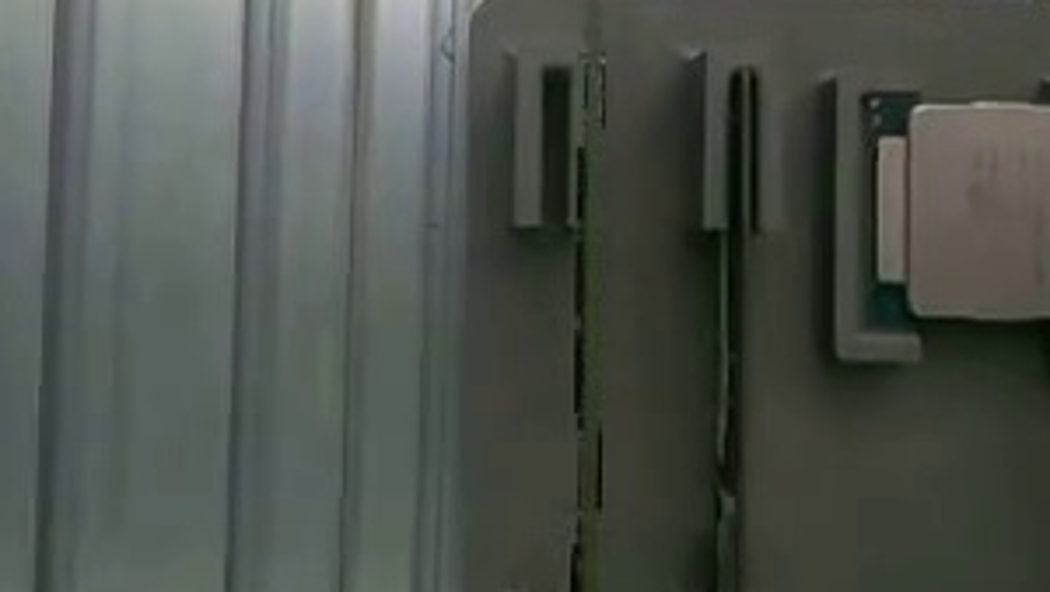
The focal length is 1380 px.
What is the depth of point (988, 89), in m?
0.288
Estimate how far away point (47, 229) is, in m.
0.288
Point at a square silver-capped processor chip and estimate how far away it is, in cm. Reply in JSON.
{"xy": [999, 187], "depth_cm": 27.3}
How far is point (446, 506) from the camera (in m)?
0.288
